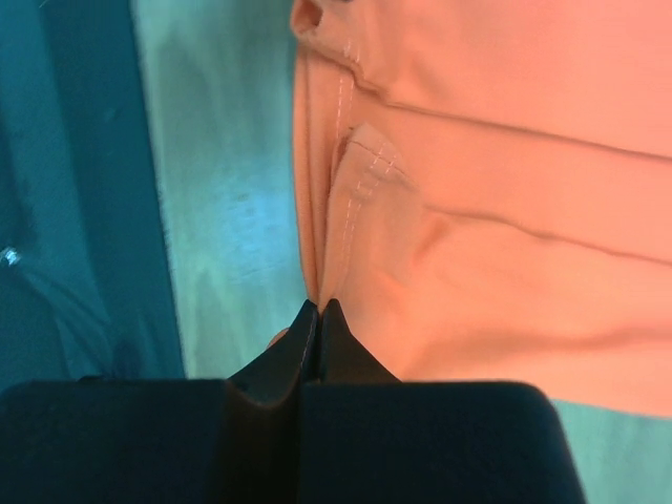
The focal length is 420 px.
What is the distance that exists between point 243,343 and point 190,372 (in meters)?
0.04

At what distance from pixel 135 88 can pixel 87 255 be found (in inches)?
3.37

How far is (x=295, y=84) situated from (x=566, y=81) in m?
0.11

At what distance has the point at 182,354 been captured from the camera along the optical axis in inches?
8.72

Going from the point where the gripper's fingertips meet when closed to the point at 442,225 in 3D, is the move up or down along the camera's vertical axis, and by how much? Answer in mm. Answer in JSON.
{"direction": "up", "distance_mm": 33}

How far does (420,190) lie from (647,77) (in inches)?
4.01

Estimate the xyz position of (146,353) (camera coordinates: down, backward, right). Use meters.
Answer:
(0.053, -0.222, -0.103)

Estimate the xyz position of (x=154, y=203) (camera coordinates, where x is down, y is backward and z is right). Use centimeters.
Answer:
(-2.5, -19.7, -8.7)

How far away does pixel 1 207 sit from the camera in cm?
19.9

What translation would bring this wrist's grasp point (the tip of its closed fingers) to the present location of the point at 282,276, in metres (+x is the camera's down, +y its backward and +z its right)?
(-0.009, -0.057, -0.022)

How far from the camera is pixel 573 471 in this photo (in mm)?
30

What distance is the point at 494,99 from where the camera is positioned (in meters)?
0.17

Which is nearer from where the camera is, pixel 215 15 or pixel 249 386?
pixel 249 386

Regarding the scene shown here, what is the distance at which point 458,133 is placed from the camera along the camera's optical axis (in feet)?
0.59

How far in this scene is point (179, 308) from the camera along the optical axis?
213 millimetres

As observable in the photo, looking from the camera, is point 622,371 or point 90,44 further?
point 622,371

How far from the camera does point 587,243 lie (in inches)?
7.57

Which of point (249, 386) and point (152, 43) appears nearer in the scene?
point (249, 386)

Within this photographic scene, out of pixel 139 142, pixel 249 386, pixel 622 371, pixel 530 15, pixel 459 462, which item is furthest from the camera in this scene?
pixel 622 371

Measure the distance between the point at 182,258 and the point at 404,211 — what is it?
0.11 meters

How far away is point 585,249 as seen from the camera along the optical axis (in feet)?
0.63

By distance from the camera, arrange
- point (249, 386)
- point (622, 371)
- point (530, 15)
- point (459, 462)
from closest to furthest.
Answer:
point (459, 462), point (249, 386), point (530, 15), point (622, 371)

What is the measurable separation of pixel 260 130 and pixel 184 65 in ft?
0.14

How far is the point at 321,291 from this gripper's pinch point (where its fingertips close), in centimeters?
1.0

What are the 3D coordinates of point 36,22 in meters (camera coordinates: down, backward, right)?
(-0.098, -0.174, -0.128)

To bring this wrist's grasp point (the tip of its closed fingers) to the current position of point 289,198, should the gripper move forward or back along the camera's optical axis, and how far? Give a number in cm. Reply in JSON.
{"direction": "forward", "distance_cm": 4.5}

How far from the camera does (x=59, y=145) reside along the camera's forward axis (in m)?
0.19
